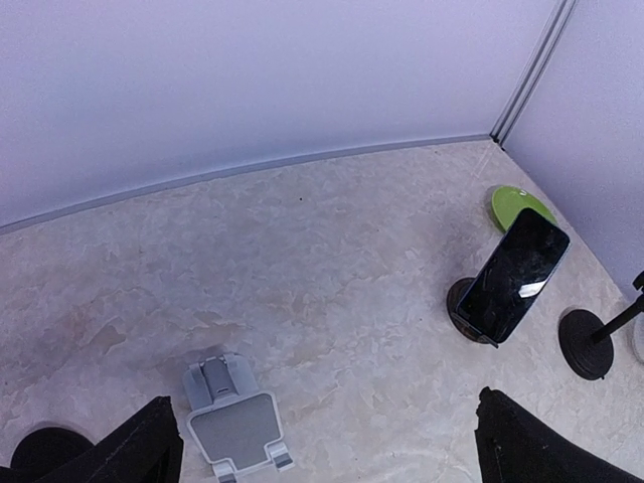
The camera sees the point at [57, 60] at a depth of 272 mm.
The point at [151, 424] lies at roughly 79 mm from the camera.
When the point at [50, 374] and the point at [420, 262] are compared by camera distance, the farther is the point at [420, 262].
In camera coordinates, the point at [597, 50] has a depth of 480 mm.
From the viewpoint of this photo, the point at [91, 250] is 367 mm away.
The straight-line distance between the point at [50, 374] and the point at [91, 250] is 159 mm.
